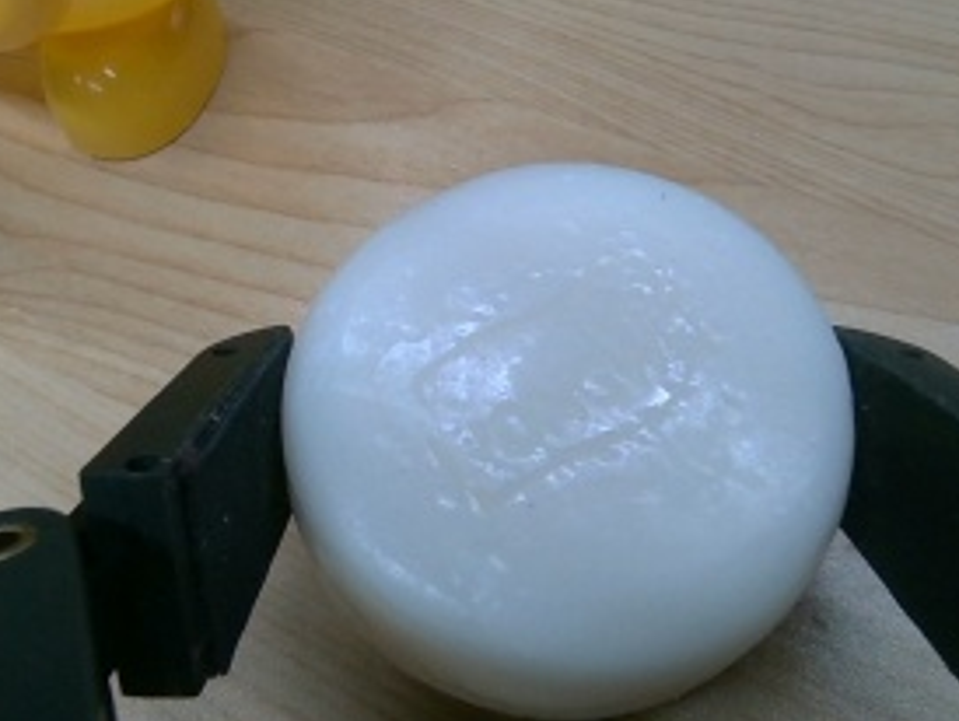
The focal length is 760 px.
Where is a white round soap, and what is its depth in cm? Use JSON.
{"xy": [568, 421], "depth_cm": 7.5}
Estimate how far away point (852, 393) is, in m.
0.09
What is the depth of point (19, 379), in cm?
12.6
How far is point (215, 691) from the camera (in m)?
0.10
